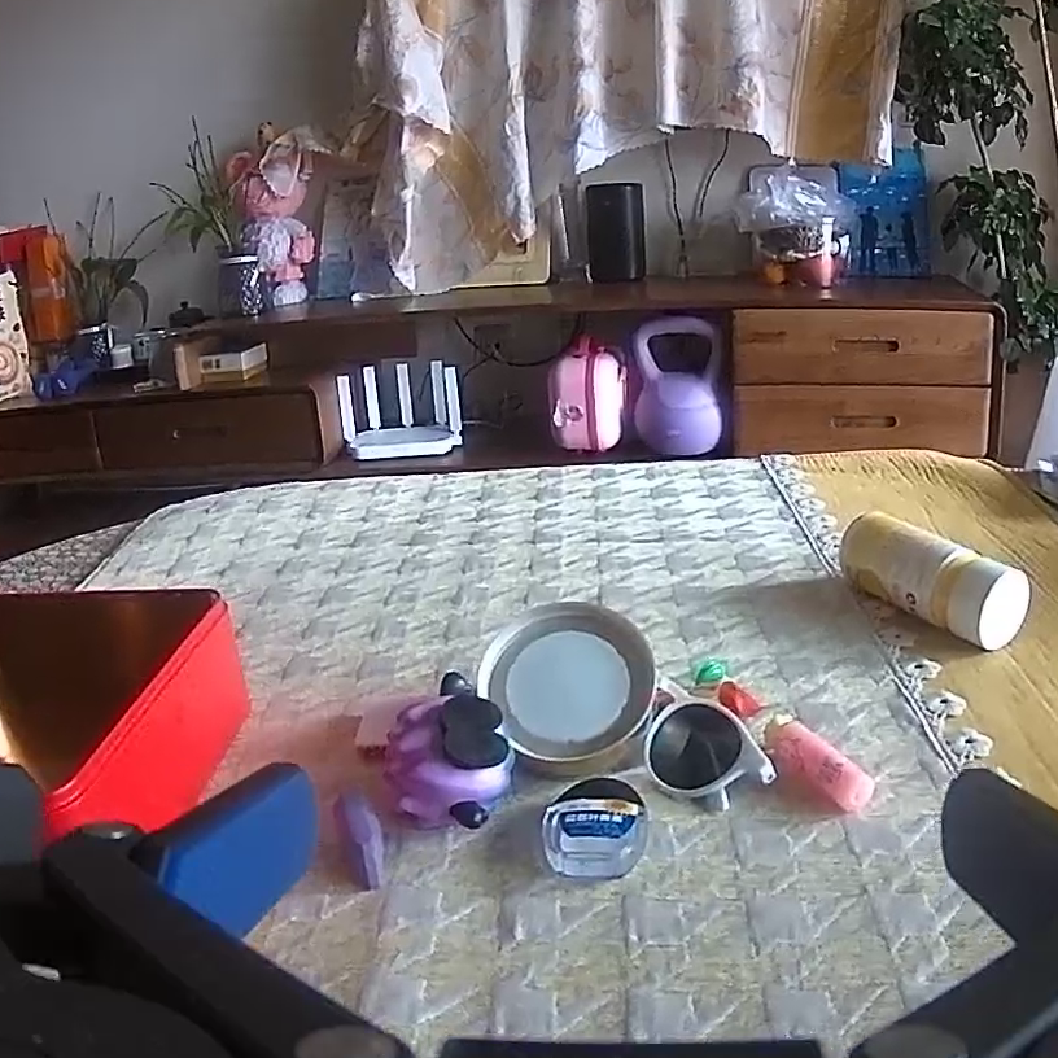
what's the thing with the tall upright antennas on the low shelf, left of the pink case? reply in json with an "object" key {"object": "wifi router"}
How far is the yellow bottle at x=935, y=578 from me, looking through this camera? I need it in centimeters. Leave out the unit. 49.4
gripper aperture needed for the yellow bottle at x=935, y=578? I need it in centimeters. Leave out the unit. 4.5
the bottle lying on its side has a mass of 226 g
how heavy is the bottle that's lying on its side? 226 g
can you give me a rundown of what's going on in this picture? a gripper is reaching over a table covered with a patterned cloth, with a bunch of small things like a round dish, toy sunglasses, a purple toy and a bottle lying on its side. behind it there's a long wooden cabinet holding plants, a speaker and various household bits. a patterned curtain hangs above the cabinet.
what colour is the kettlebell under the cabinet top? it's light purple.
